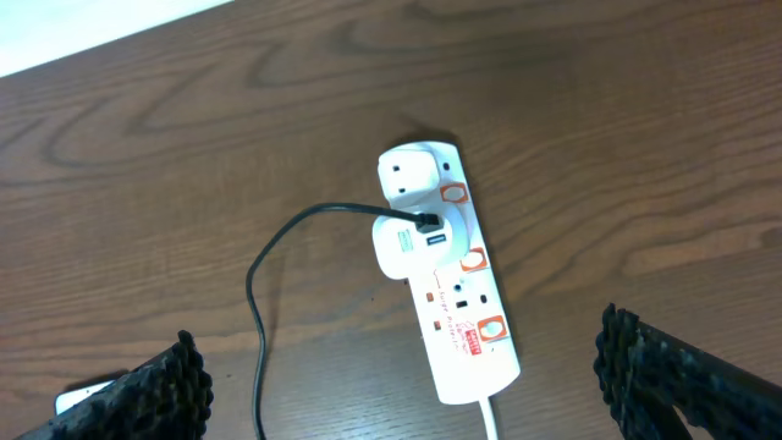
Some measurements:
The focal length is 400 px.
Input: How far ahead along the tool axis is the white socket strip from the TCP in mm? Answer in JSON.
Output: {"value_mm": 175}
Input: If the gripper were to line up with the white socket strip, would it shift left or right? Answer in JSON.
Output: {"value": "right"}
